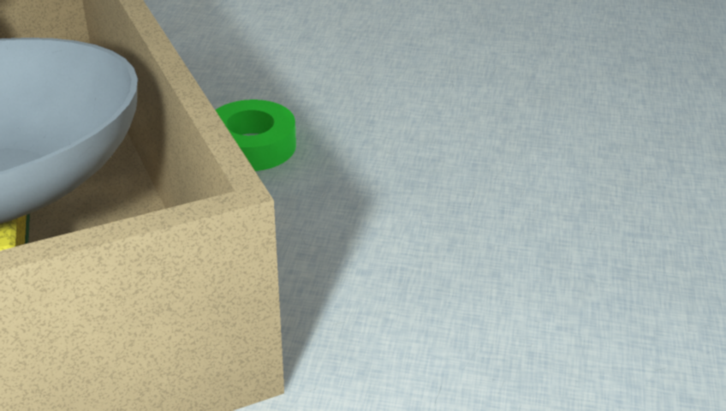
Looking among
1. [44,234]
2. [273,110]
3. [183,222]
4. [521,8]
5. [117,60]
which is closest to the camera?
[183,222]

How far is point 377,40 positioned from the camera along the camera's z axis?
2.586 ft

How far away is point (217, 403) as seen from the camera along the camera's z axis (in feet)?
1.539

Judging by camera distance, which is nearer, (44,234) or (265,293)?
(265,293)

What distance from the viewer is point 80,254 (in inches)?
15.24

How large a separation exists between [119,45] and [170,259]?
24.5 centimetres

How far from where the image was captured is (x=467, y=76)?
2.437 ft

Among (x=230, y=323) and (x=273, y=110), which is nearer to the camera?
(x=230, y=323)

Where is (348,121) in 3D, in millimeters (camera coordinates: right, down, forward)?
(-10, -60, 690)

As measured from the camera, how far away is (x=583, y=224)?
1.961ft

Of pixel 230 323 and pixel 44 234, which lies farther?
pixel 44 234

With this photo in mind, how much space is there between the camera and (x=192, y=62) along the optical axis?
2.482 ft

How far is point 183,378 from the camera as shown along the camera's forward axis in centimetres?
45.0

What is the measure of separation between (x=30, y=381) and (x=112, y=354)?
0.035 meters

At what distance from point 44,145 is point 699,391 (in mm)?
363

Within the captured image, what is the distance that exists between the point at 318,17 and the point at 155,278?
45.4 cm

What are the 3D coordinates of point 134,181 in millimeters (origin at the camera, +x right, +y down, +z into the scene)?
(-146, -15, 623)

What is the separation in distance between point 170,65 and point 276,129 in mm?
147

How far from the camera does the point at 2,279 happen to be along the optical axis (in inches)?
14.87

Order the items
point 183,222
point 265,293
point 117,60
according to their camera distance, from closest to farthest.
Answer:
point 183,222, point 265,293, point 117,60

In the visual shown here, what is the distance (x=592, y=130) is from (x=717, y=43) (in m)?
0.184

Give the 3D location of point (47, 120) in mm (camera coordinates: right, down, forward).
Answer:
(-173, -47, 536)

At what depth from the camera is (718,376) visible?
49.8 centimetres
